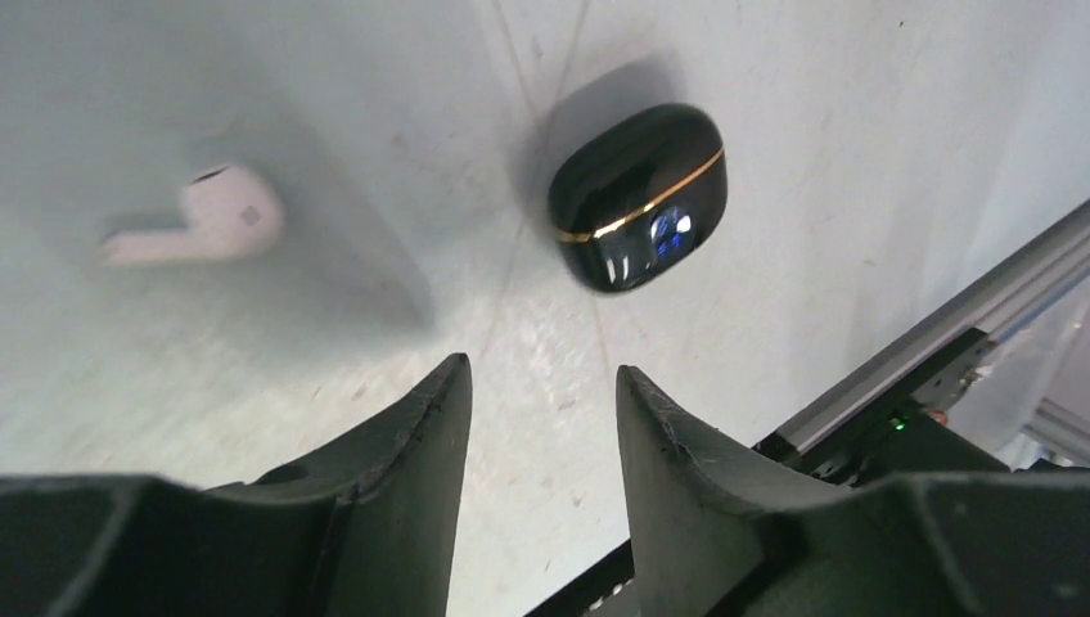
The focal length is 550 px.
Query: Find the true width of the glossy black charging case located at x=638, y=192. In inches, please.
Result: 2.0 inches.
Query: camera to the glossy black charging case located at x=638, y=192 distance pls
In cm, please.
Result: 13.7 centimeters.
